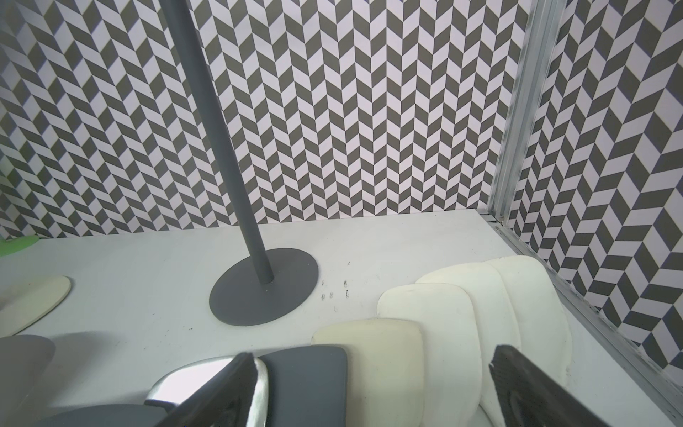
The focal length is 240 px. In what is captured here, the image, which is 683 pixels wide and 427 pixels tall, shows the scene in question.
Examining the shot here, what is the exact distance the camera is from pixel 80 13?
1.201ft

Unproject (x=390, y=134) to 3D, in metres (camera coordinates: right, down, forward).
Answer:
(0.078, -0.159, 0.478)

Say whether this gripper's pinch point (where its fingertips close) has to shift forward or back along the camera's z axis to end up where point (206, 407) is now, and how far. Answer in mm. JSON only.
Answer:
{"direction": "back", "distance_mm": 31}

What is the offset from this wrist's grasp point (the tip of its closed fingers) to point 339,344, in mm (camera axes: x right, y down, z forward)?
(-16, 60, 135)

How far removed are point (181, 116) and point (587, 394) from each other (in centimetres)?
67.6

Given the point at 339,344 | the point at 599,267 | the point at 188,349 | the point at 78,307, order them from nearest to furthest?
the point at 339,344 → the point at 188,349 → the point at 599,267 → the point at 78,307

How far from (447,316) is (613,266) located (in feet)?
0.858

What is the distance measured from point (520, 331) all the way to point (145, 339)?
45.4cm

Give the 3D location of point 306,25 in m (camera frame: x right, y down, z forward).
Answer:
(-0.074, -0.304, 0.399)

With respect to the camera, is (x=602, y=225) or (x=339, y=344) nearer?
(x=339, y=344)

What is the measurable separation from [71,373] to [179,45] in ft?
1.197

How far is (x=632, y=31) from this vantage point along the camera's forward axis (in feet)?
0.905

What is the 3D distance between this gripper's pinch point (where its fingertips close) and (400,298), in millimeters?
183

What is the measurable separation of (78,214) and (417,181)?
0.734m

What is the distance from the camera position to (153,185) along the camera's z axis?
49.0cm

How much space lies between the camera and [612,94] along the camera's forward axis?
304mm

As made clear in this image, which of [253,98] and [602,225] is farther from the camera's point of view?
[253,98]

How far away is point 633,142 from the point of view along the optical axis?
28.6cm

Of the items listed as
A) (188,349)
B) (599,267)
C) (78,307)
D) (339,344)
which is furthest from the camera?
(78,307)

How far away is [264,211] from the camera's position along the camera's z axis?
0.532 meters

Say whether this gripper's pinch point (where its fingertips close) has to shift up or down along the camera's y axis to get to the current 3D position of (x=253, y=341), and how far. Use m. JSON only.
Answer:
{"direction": "down", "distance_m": 0.089}

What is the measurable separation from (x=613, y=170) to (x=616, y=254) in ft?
0.338

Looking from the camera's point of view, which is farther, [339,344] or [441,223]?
[441,223]

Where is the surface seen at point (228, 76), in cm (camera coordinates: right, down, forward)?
(-21.5, -23.5, 41.9)

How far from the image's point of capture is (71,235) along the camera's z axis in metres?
0.535

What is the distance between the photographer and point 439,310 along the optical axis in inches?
9.87

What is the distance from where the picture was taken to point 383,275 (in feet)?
1.241
